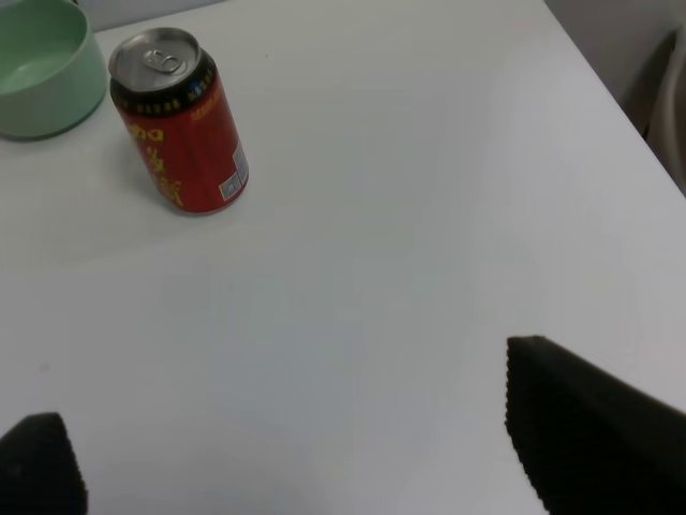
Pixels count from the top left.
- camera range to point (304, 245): 40.7 centimeters.
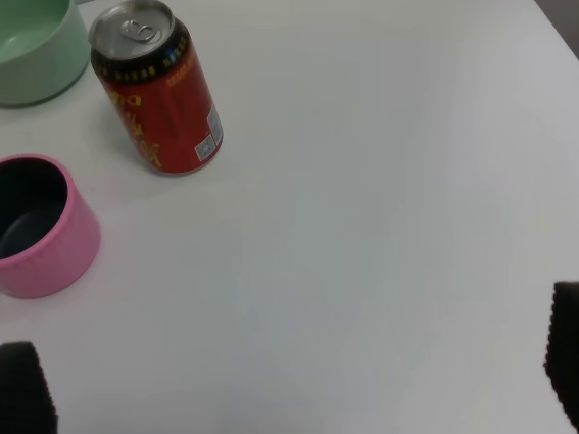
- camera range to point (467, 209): 40.4 centimeters.
